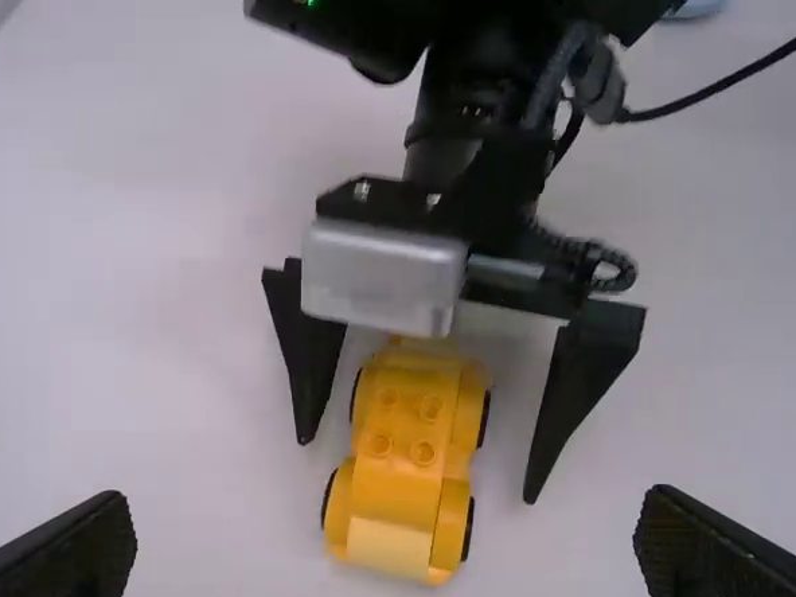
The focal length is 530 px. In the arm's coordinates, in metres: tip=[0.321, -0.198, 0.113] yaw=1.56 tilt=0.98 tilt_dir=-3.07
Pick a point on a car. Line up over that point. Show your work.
Car: at (397, 471)
Going straight down, the gripper lands at: (424, 575)
Offset right in the image ≈ -0.008 m
Offset up in the image ≈ 0.035 m
Image right, in the arm's axes = (cos(yaw), sin(yaw)) = (cos(1.56), sin(1.56)) = (0.011, 1.000)
Image up, in the arm's axes = (-sin(yaw), cos(yaw)) = (-1.000, 0.011)
Move = offset right × image right + offset up × image up = -0.008 × (0.011, 1.000) + 0.035 × (-1.000, 0.011) = (-0.035, -0.008) m
New position = tip + move = (0.321, -0.198) + (-0.035, -0.008) = (0.286, -0.206) m
Length of the move = √((-0.035)² + (-0.008)²) = 0.036 m
Already lined up (within 0.02 m)? 0.036 ≥ 0.02, so no
